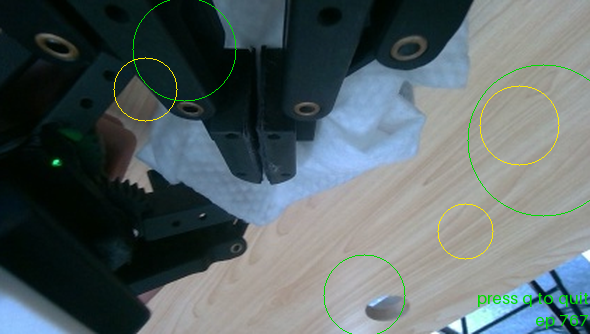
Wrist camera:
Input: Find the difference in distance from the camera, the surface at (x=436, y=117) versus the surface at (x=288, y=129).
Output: by 13.7 cm
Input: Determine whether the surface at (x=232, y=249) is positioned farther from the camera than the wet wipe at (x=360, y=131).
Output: yes
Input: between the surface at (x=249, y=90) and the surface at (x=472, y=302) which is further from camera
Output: The surface at (x=472, y=302) is deeper.
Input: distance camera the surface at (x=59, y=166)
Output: Maybe 8.5 cm.
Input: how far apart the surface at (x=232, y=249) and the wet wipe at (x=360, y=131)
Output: My estimate is 7.7 cm.
